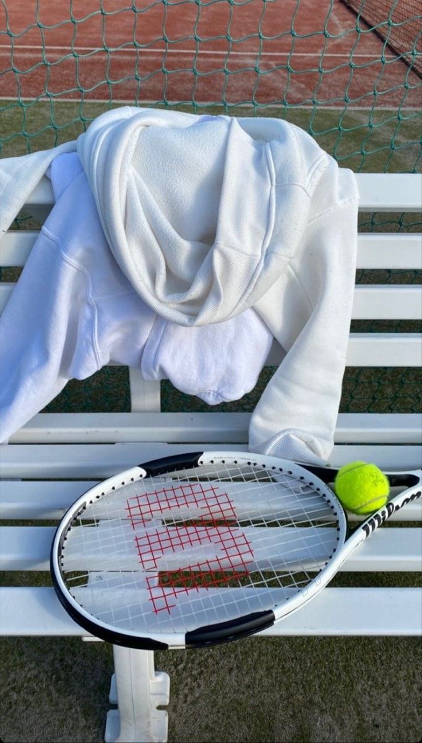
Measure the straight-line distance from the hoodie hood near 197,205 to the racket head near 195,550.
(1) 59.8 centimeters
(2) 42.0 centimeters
2
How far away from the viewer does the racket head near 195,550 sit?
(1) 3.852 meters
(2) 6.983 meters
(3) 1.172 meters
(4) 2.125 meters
3
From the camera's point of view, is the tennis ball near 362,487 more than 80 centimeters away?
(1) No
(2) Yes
2
